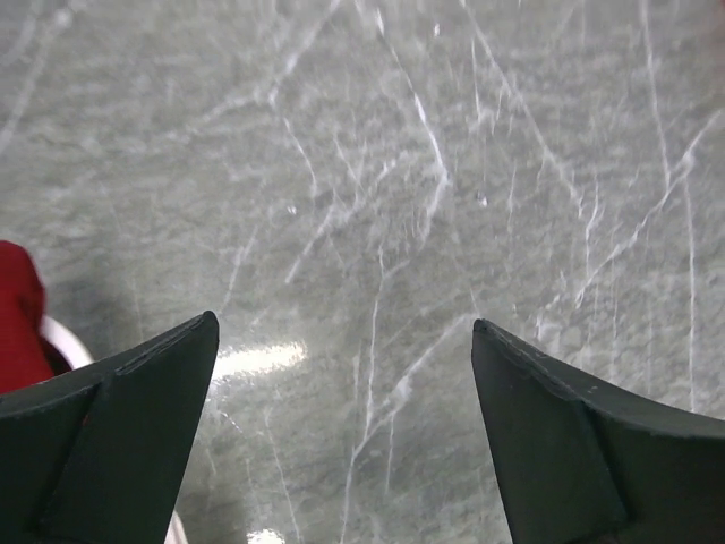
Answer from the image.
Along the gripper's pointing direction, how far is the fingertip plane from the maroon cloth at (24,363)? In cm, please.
3.5 cm
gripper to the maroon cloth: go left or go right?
left
